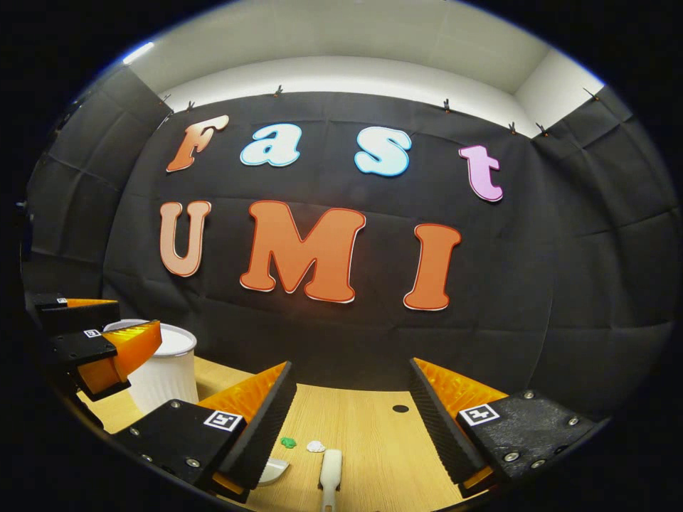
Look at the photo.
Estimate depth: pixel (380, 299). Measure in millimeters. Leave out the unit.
689

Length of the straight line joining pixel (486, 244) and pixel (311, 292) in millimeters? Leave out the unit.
620

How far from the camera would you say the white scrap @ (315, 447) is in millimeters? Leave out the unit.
322

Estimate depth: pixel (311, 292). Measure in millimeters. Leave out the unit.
690

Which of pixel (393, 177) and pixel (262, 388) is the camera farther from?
pixel (393, 177)

